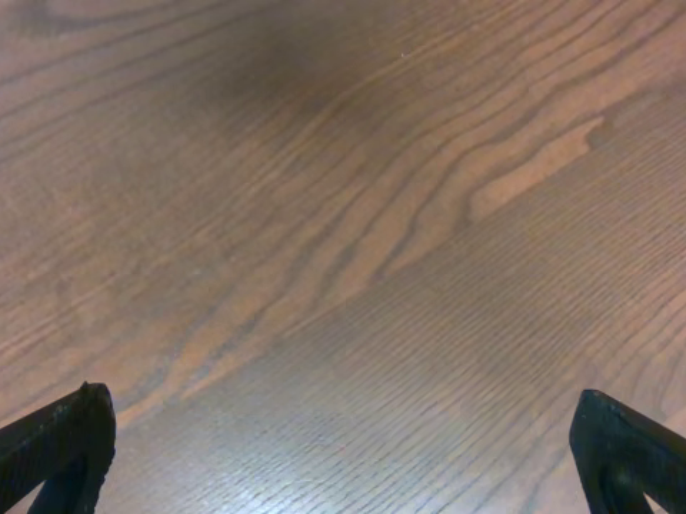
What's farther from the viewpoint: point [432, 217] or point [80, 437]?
Point [432, 217].

